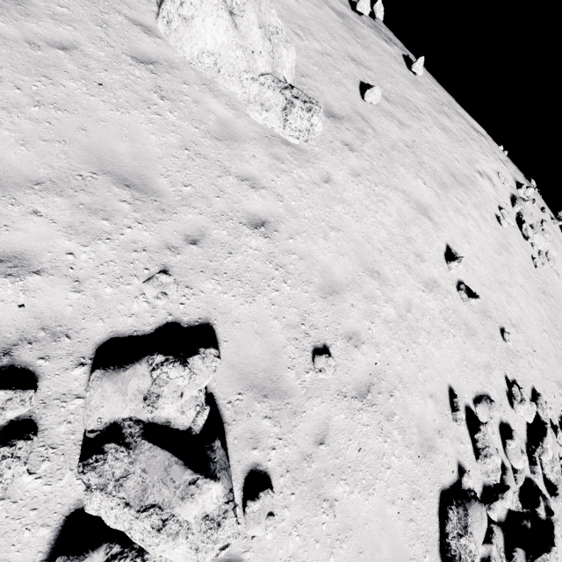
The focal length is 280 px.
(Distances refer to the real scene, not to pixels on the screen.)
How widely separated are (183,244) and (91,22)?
196 inches

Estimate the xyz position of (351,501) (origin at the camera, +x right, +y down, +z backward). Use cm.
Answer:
(123, 383, -487)

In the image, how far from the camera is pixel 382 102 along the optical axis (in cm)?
1112

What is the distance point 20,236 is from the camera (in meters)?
3.62

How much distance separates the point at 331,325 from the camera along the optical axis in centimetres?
598

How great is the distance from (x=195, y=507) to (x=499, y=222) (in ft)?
54.7

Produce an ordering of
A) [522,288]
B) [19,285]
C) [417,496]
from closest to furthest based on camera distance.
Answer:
1. [19,285]
2. [417,496]
3. [522,288]

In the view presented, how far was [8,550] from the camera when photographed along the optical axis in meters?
2.71

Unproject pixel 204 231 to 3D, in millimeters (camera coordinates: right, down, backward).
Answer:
(-1392, -899, -5090)

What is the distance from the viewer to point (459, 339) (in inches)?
337

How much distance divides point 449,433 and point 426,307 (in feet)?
10.6

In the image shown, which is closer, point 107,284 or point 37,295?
point 37,295

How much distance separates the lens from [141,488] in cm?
304

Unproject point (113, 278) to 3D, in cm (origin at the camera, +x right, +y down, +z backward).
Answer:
(-240, -3, -403)

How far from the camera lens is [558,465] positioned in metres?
8.85

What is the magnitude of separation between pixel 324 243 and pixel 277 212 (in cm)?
137

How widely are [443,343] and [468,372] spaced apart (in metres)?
1.27

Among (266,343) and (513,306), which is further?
(513,306)

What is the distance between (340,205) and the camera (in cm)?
755

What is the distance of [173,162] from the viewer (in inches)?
208

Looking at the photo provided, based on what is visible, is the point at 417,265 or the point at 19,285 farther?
the point at 417,265

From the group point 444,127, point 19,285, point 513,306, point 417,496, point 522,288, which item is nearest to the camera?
point 19,285

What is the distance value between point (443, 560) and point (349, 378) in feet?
12.8
